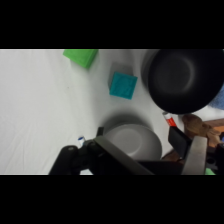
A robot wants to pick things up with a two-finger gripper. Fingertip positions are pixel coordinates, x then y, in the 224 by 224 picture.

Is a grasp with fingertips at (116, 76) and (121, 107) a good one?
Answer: No

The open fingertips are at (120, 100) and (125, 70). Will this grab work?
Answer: Yes

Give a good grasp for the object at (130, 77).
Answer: [[107, 81], [136, 88]]

